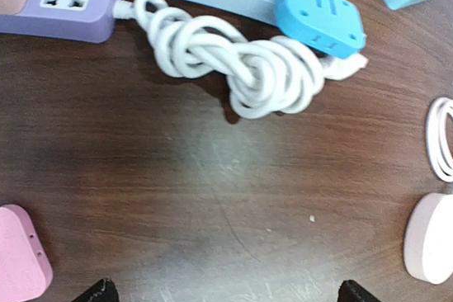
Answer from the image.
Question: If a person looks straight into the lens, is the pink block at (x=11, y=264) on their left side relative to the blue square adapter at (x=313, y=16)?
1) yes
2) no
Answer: 2)

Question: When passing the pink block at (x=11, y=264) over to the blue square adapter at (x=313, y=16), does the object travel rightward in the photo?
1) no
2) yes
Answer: 2)

